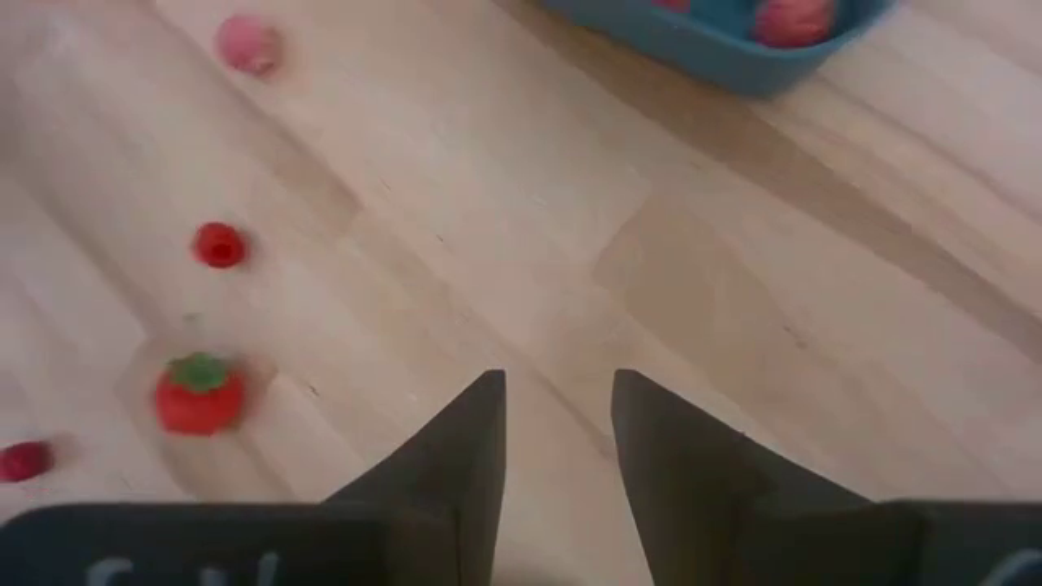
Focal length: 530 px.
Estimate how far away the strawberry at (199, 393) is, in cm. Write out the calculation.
Physical size: about 3.9 cm
Edges: (199, 354), (199, 433)
Apparent size = 433 - 354 = 79 px
Distance = focal length * physical size / apparent size = 530 * 3.9 / 79 = 26.2 cm
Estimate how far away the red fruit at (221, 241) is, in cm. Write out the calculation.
Physical size: about 2.1 cm
Edges: (213, 265), (227, 225)
Apparent size = sqrt((227 - 213)^2 + (265 - 225)^2) = 42 px
Distance = focal length * physical size / apparent size = 530 * 2.1 / 42 = 26.5 cm
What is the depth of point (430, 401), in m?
0.25
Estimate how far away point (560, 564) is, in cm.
22.9
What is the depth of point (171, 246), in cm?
29.2
